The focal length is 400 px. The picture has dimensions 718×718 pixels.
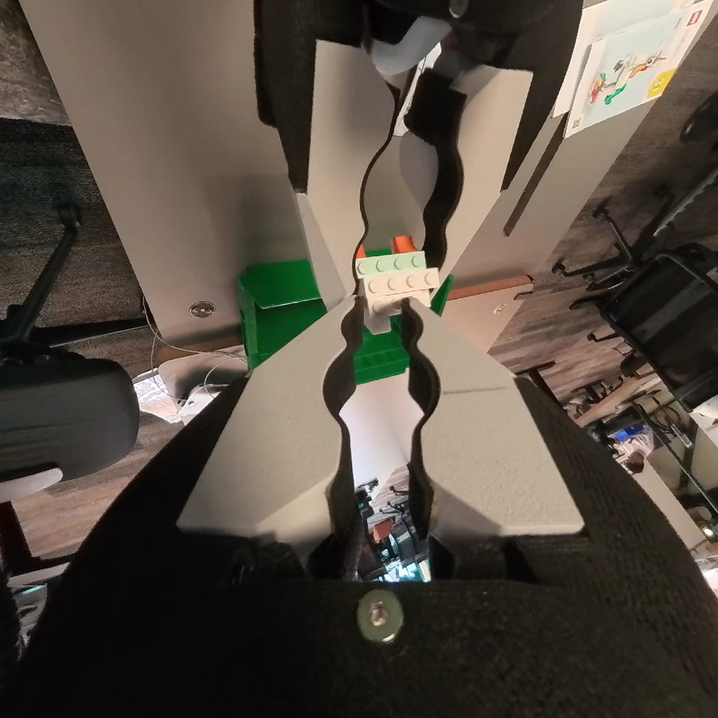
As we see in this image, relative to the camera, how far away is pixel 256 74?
0.126m

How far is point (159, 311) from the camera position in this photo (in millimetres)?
567

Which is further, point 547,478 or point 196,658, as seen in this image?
point 547,478

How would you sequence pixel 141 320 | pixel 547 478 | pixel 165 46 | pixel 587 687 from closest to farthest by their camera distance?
1. pixel 587 687
2. pixel 547 478
3. pixel 165 46
4. pixel 141 320

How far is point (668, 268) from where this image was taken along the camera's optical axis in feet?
5.850

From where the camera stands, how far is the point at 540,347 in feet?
10.953

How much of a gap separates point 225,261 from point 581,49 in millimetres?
515

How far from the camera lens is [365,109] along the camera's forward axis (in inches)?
4.44

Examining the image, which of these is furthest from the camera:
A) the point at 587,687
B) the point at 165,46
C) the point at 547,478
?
the point at 165,46

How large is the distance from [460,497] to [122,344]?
1720 millimetres

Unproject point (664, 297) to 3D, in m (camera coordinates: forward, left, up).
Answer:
(1.836, -1.489, 0.304)

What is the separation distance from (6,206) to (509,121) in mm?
1305

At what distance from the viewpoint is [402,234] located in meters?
0.609

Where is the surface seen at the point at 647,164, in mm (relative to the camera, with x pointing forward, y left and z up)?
(1777, -1387, 936)

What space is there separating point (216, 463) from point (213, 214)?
0.459m

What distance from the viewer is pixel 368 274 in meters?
0.160

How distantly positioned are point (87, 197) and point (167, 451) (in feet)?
4.129

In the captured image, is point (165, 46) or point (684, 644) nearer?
point (684, 644)

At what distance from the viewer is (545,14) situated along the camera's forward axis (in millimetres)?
108

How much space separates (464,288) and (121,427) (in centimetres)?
97.0

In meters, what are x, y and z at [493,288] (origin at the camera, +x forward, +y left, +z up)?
(0.816, -0.286, 0.151)

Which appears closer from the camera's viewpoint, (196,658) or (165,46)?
(196,658)

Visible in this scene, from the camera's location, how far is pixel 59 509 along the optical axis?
2.515 m
